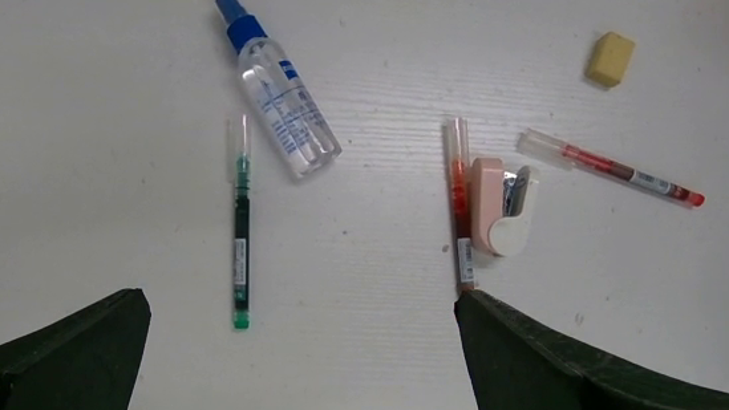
**Side offset from my fingertips to the red pen at (457,190)?**
Roughly 98 mm to the right.

**how far away is the beige eraser from the camera in this shot**
The camera is 365 mm from the beige eraser.

**By how much, and which way, is the beige eraser off to the side of the gripper?**
Looks like 212 mm to the right.

**Robot, is the green pen at (241,230) under 110 mm from your finger tips?**
No.

